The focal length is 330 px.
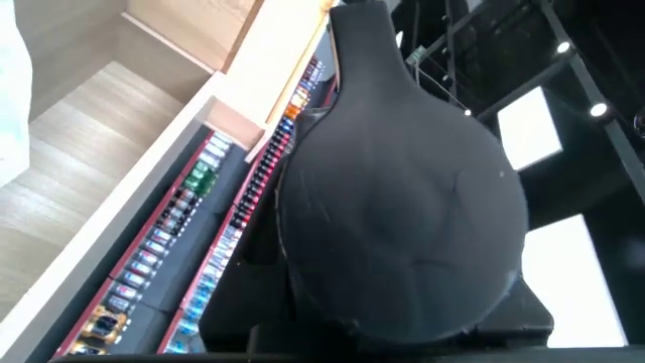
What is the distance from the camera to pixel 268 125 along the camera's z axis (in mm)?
852

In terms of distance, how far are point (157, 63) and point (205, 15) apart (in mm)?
185

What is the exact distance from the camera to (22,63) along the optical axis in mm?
401

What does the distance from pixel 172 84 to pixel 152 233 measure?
16.52 inches

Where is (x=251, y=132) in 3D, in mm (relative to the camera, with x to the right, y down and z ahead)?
(-187, -126, 877)

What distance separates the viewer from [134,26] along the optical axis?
0.754 metres

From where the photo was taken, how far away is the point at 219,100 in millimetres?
838

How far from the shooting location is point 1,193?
1.784 feet

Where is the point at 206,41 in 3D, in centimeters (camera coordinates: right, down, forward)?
(-26.8, -32.0, 75.8)

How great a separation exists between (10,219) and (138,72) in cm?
44.7

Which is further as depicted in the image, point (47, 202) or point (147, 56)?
point (147, 56)

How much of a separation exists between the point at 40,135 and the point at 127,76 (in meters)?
0.255

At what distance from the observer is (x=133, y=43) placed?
775 millimetres

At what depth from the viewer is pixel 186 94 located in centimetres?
84.7

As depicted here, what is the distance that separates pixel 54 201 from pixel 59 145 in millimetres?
124

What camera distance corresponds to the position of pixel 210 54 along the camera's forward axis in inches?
30.66

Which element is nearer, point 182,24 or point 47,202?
point 47,202

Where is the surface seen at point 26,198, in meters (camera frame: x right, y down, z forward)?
(-0.510, 0.032, 0.560)

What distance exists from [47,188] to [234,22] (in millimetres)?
485

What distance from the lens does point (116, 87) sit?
770 mm
